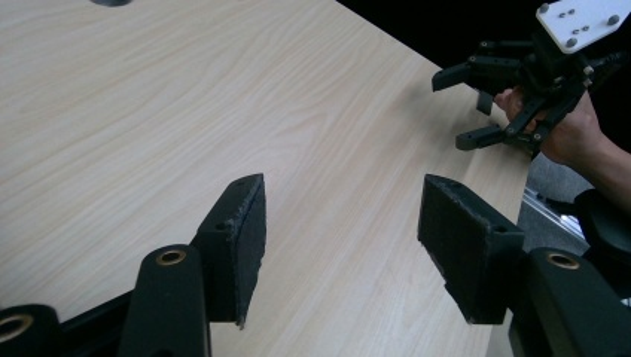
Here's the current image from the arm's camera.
The scene depth at the surface at <240, 275> is 7.5 cm.
Of the two, the surface at <78, 176> and the surface at <570, 338>, the farther is the surface at <78, 176>.
Subtracting the depth of the surface at <229, 203> from that of the surface at <42, 143> gives 16.4 cm.
